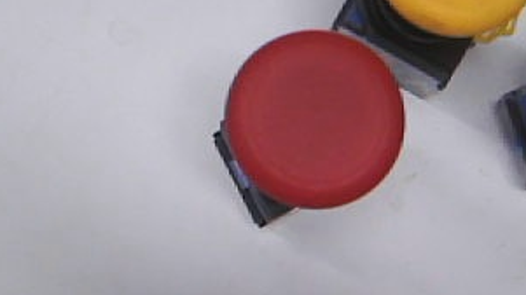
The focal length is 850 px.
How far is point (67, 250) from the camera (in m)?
0.243
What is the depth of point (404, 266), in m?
0.252
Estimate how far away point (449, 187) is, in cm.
25.7
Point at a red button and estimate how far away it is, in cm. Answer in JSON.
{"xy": [317, 103], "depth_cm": 18.0}
